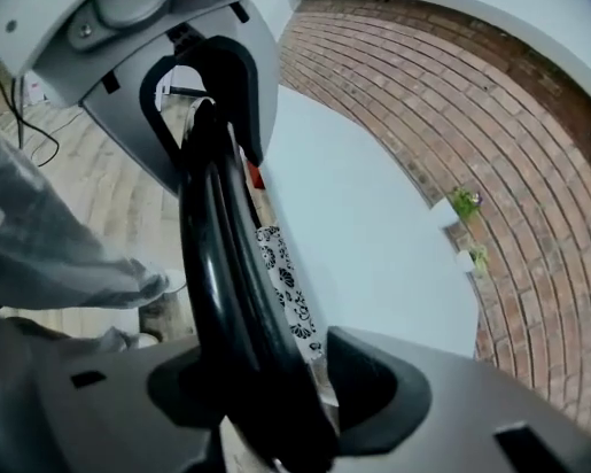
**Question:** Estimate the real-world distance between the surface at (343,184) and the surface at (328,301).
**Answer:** approx. 18.3 centimetres

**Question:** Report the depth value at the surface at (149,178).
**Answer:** approx. 85.2 centimetres

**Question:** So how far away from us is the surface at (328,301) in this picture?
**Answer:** approx. 13.3 centimetres

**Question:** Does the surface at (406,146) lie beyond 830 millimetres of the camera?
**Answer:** no

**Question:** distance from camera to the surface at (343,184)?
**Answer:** approx. 25.2 centimetres

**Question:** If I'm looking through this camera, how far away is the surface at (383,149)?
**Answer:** approx. 62.5 centimetres

